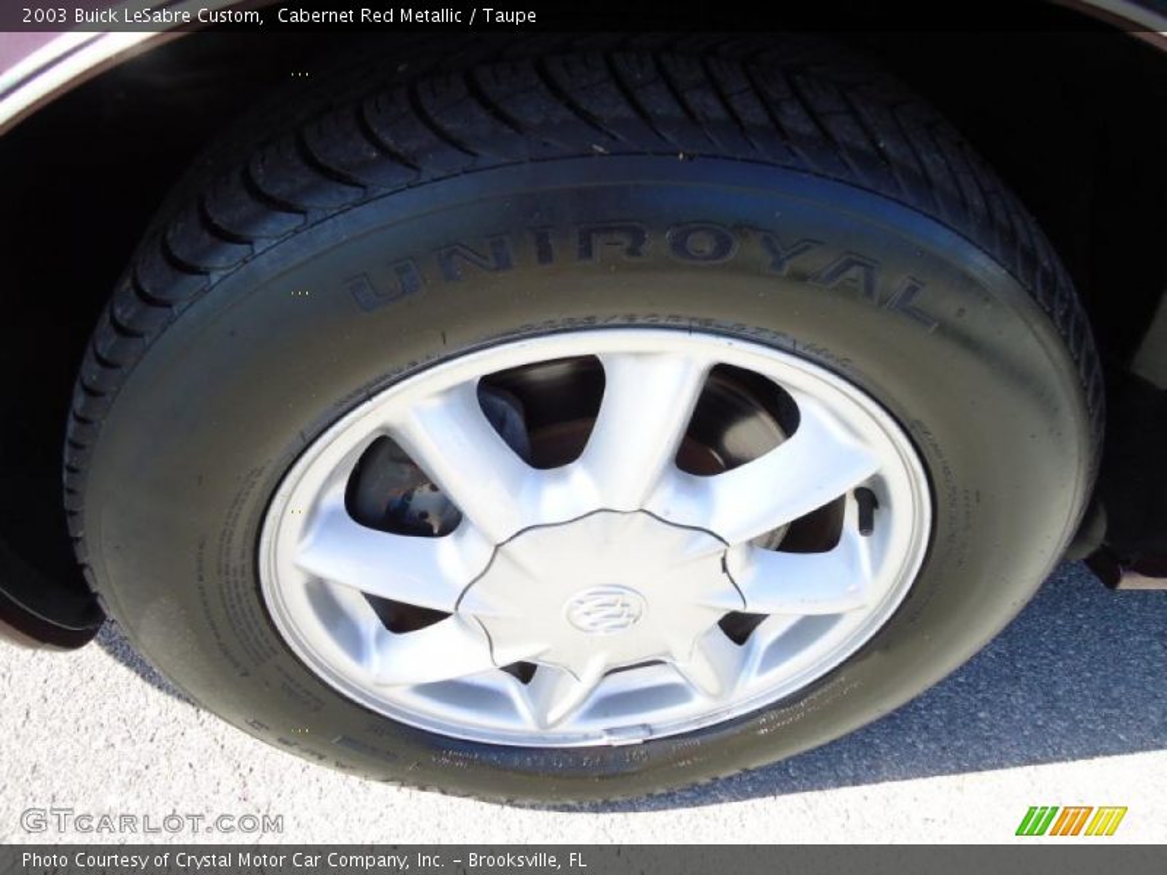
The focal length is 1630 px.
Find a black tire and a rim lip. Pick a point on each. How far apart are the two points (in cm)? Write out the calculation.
Black tire: at (576, 251), depth ~ 88.8 cm
Rim lip: at (539, 355), depth ~ 93.0 cm
Gap across the image ~ 5.8 cm
Depth gap = 93.0 - 88.8 = 4.2 cm
Straight-line distance = sqrt(gap across the image**2 + depth gap**2) = sqrt(5.8**2 + 4.2**2) = 7.2 cm
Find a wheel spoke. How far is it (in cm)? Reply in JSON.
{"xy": [772, 481], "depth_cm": 101.8}
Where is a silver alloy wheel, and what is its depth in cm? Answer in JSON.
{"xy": [598, 550], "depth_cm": 102.5}
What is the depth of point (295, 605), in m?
1.034
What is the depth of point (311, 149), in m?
0.897
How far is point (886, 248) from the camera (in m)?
0.904
